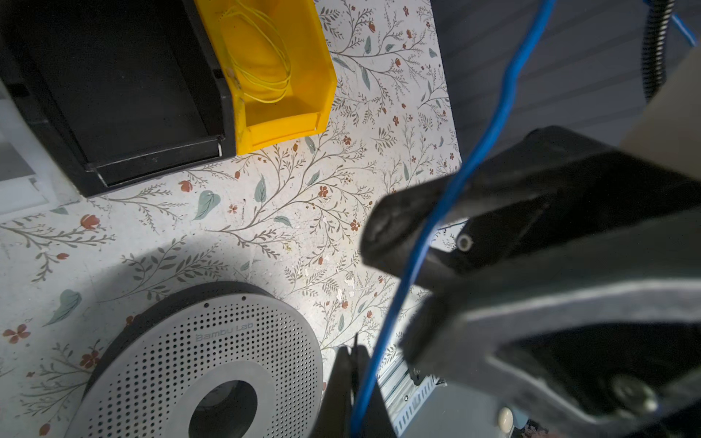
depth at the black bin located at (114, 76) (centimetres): 22.0
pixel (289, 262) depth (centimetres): 32.6
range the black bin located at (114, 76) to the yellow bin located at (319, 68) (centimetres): 19.2
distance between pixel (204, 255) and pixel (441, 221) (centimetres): 27.6
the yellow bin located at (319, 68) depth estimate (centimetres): 28.3
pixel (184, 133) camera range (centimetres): 25.2
